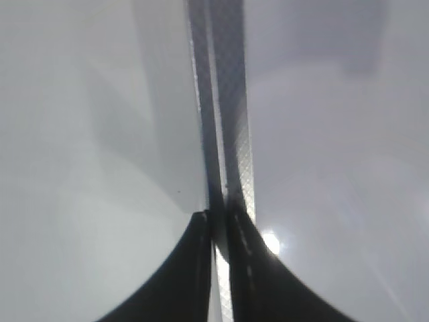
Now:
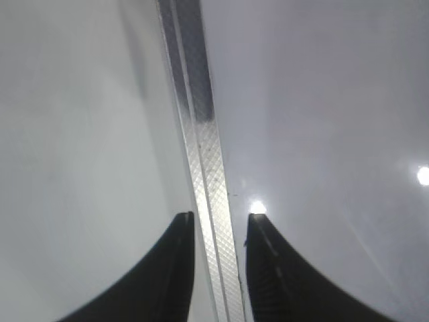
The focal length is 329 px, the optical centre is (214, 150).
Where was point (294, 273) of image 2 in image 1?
on the gripper
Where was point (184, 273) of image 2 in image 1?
on the gripper
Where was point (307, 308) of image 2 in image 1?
on the gripper
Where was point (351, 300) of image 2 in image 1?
on the gripper
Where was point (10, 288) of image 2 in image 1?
out of view
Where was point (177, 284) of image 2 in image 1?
on the gripper
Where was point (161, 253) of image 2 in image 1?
on the gripper
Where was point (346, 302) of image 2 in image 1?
on the gripper
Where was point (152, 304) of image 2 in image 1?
on the gripper
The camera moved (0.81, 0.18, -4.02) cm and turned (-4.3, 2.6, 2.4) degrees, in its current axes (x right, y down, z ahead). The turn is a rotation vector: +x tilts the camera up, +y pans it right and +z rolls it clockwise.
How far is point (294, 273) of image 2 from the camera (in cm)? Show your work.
Same point in image 1: it moves with the camera, so can't triangulate
Depth ≈ 7.9 cm
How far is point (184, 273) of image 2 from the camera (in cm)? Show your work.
Same point in image 1: it moves with the camera, so can't triangulate
Depth ≈ 9.0 cm
